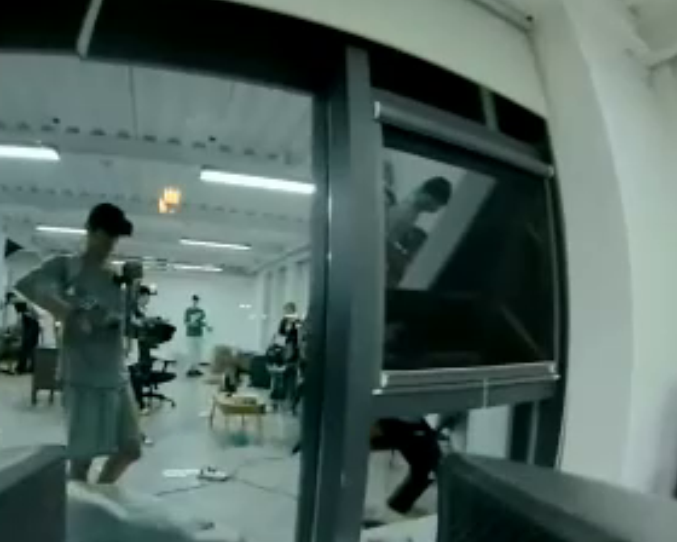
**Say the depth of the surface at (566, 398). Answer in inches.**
50in

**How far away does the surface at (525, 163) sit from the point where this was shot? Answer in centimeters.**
136cm

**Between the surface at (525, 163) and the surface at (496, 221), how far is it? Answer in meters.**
0.29m

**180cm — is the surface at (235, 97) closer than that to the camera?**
No

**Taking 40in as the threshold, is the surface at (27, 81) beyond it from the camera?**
Yes

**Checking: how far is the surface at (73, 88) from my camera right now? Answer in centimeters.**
196cm

